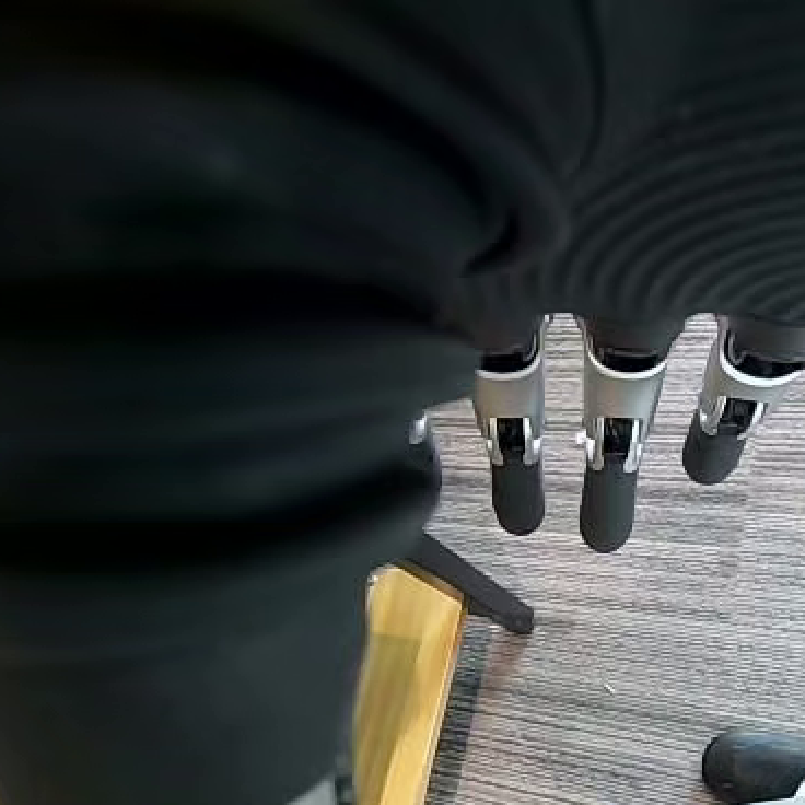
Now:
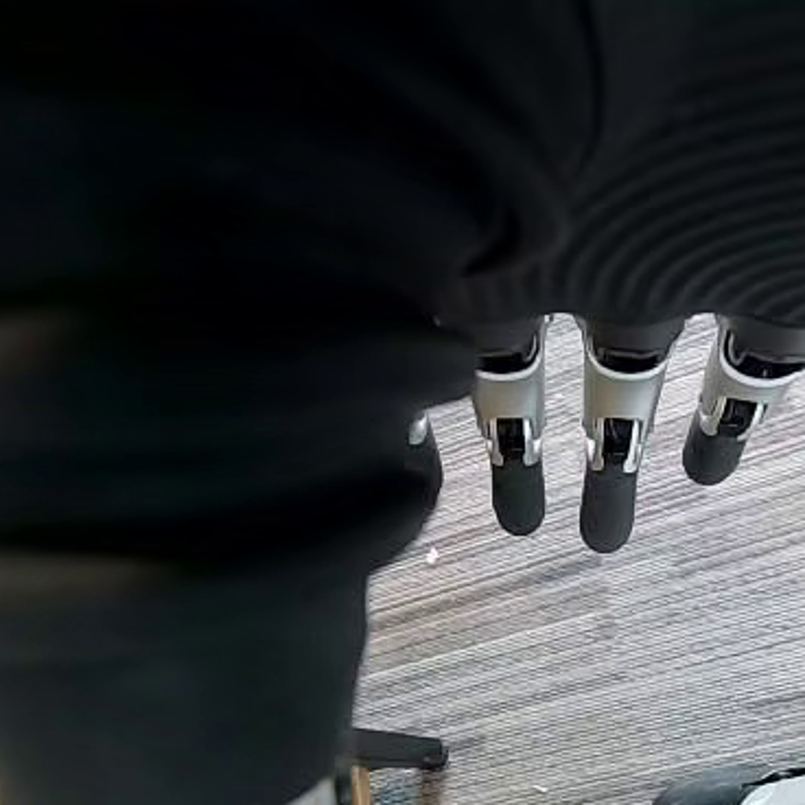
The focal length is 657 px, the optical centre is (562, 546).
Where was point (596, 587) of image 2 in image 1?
[732, 522]
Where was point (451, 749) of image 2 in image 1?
[540, 622]
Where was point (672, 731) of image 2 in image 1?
[756, 685]
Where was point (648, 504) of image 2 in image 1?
out of view
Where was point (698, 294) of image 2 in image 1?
on the gripper
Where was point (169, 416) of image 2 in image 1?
on the gripper
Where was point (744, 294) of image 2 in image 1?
on the gripper
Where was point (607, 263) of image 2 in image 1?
on the gripper
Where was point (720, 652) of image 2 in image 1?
out of view
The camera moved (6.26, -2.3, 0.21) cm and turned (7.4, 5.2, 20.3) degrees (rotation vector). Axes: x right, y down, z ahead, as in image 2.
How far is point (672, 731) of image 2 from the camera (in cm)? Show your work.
Match in image 1: (756, 685)
Lens distortion: small
Without the rotation = (756, 685) rotated by (-7.4, -5.2, -20.3) degrees = (749, 703)
Shift in x = 749 - 672 = 77 px
Pixels from centre = 749 - 562 = 187 px
Depth = (focal length × move right - pixels from centre × move ahead) / shift = (657 × 6.26 - 187 × 0.21) / 77 = (4112.82 - 39.27) / 77 = 4073.55 / 77 = 52.9 cm
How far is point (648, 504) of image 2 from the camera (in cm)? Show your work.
Match in image 1: out of view, so can't triangulate
Depth ≈ 59.7 cm
